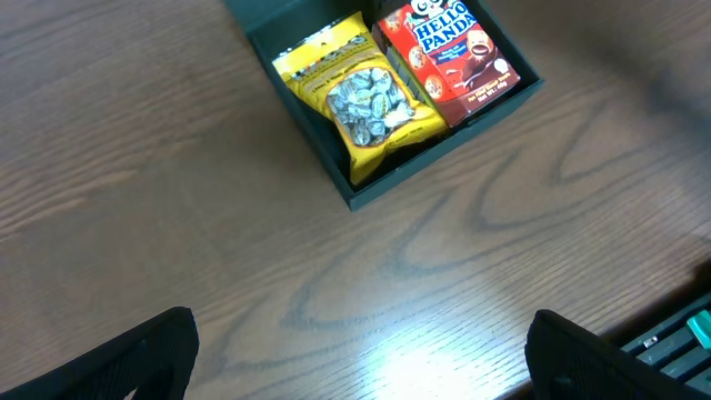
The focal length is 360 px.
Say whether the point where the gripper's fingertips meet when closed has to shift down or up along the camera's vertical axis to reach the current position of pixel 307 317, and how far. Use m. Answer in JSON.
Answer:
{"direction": "down", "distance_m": 0.081}

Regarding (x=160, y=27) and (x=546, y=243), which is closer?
(x=546, y=243)

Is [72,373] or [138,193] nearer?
[72,373]

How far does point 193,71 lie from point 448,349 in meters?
0.399

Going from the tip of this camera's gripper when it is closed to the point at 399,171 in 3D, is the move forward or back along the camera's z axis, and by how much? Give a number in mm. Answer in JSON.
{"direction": "forward", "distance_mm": 212}

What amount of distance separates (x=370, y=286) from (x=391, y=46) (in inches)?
9.20

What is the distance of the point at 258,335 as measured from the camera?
355 millimetres

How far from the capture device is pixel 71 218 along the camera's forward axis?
375 millimetres

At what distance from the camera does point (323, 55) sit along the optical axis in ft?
1.233

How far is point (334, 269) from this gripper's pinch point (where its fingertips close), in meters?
0.273

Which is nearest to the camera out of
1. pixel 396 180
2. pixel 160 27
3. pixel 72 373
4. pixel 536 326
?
pixel 72 373

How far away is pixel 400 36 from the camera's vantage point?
325mm

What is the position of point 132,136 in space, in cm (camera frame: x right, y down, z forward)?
(-24.5, -7.0, 38.8)

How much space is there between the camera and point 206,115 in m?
0.391

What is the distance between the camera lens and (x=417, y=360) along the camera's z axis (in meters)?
0.350

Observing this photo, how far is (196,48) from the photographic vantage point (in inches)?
15.89

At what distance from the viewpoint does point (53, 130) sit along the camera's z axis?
39.0 centimetres

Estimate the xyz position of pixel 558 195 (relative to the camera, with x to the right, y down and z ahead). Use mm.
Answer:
(208, -6, 374)

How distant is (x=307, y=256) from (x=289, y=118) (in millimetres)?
149

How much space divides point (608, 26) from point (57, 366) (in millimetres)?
685

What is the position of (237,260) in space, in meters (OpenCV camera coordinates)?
(-0.124, 0.060, 0.367)

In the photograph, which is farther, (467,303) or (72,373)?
(467,303)

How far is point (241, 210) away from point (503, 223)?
0.271 meters

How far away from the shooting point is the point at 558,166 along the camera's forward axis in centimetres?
37.9

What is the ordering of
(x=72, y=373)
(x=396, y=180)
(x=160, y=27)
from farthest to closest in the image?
1. (x=160, y=27)
2. (x=396, y=180)
3. (x=72, y=373)

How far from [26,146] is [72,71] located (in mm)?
95

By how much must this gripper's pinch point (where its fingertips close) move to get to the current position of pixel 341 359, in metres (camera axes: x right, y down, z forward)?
(-0.016, 0.121, 0.256)
